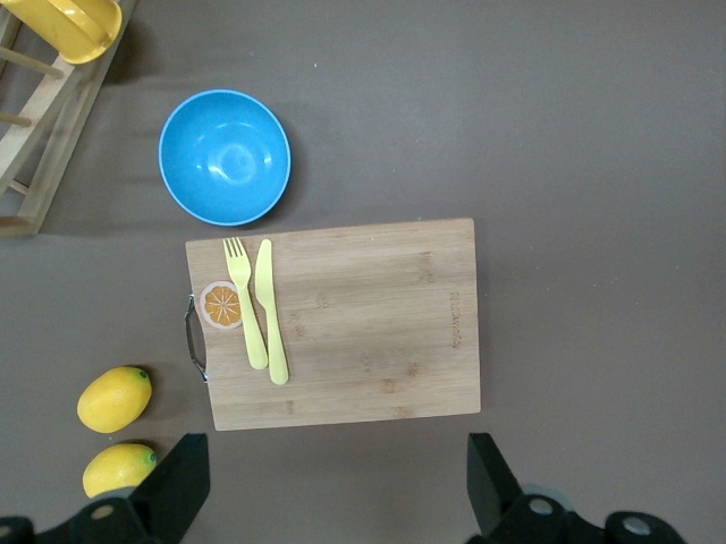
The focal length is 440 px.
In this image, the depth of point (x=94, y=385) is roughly 50.0 centimetres.
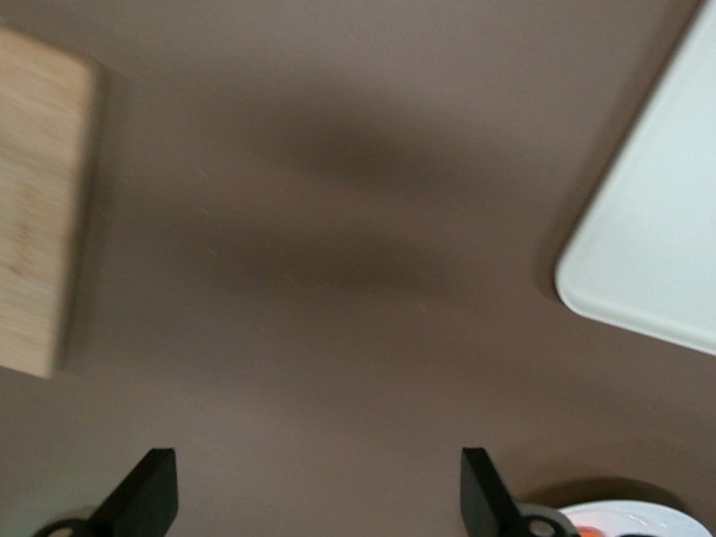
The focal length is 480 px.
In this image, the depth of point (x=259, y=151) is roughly 30.4 centimetres.
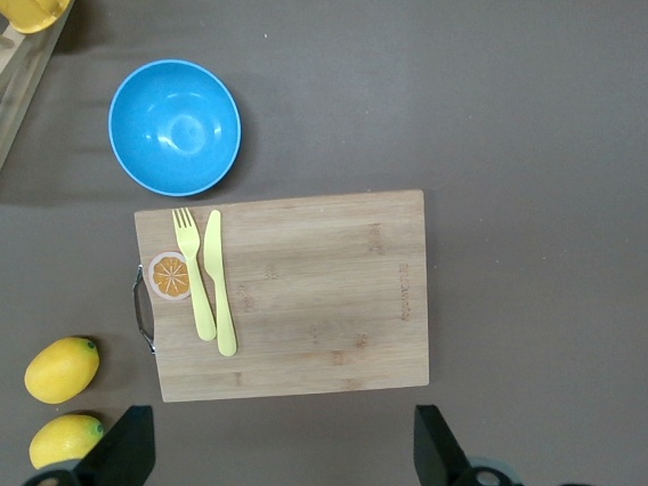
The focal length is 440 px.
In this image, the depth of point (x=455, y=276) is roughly 52.9 centimetres.
